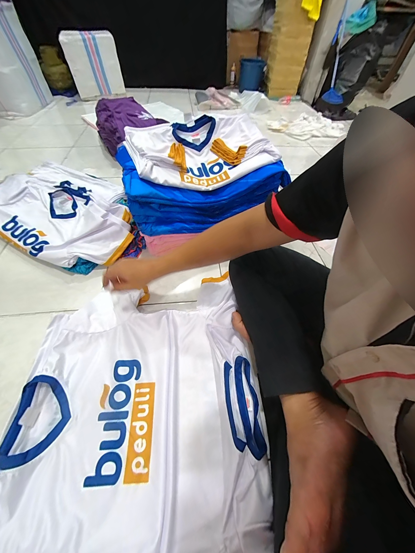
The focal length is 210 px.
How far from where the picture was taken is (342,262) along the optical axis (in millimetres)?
302

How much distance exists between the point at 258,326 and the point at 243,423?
8.45 inches

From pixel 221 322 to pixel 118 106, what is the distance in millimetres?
1605

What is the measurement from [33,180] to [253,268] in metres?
1.045

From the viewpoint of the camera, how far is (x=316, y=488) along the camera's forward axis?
0.296 metres

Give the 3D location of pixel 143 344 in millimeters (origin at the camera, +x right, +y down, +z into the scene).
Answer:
(-174, 185, 564)

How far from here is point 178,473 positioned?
0.423 metres

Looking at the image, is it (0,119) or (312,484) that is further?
(0,119)

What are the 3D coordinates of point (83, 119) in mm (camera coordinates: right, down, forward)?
(-1042, -1319, 1741)

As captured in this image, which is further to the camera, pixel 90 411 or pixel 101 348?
pixel 101 348

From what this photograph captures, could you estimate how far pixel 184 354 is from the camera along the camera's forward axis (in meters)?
0.567

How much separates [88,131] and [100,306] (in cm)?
162.9

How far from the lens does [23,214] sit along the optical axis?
84.6 centimetres

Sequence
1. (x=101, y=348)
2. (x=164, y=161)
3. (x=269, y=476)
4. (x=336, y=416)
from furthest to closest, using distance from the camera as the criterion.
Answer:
(x=164, y=161), (x=101, y=348), (x=269, y=476), (x=336, y=416)

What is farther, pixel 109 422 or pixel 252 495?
pixel 109 422

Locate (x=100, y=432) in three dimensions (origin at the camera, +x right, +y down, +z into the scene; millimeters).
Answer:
(-236, 343, 458)

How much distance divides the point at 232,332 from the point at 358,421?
0.309m

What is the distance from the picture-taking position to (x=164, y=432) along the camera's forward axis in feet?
1.511

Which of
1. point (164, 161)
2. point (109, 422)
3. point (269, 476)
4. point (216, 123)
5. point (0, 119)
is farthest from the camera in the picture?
point (0, 119)

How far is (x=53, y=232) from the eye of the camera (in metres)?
0.778

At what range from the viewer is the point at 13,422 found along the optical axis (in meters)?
0.441

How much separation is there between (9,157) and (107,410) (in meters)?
1.688

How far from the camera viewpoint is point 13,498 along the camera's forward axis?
1.258 feet
